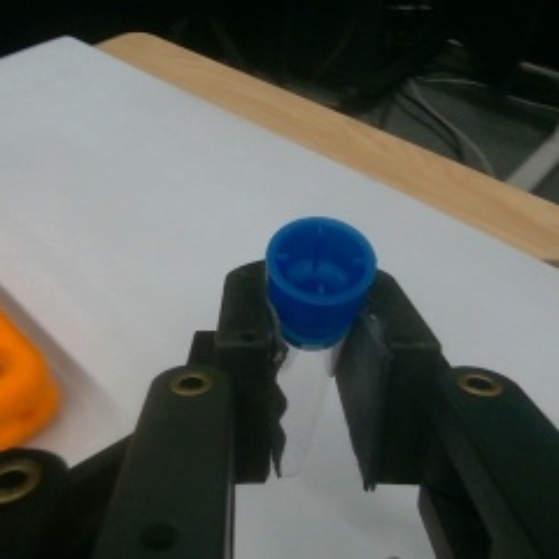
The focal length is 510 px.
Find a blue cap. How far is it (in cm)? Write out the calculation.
Location: (343, 266)
Edge pixels: (321, 217), (321, 345)
Size in pixels = 345 − 217 = 128 px
Physical size ≈ 2.2 cm
Distance from the camera = focal length × physical size ÷ size in pixels = 510 × 2.2 ÷ 128 = 8.8 cm
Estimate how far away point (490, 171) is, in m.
1.477
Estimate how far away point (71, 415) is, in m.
0.253
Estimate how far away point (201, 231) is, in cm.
34.8
